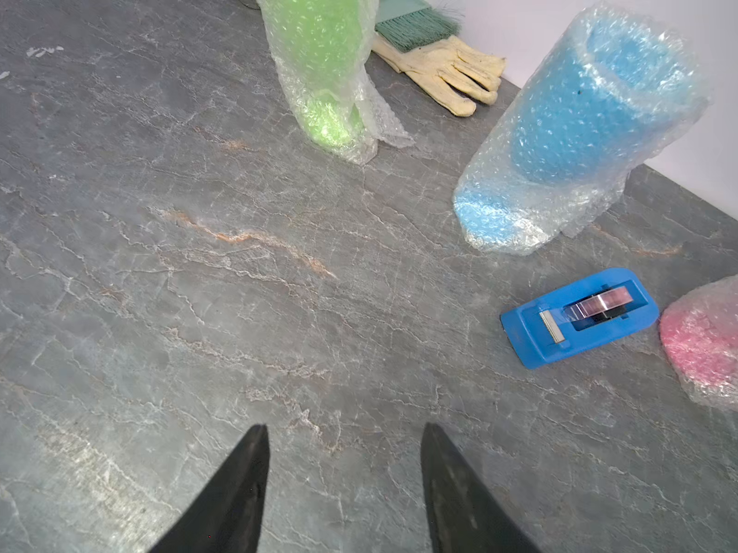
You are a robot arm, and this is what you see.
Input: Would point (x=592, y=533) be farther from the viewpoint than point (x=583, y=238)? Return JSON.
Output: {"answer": false}
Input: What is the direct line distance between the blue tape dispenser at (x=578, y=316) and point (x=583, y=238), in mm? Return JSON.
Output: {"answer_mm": 137}
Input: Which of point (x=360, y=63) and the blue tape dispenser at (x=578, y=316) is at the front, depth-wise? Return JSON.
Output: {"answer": "point (x=360, y=63)"}
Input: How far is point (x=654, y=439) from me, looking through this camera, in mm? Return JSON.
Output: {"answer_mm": 300}
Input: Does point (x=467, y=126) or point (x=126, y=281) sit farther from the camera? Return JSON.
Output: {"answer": "point (x=467, y=126)"}
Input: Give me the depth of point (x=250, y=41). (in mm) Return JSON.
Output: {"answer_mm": 411}
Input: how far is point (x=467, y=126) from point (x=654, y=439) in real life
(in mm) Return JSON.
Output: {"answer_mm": 364}
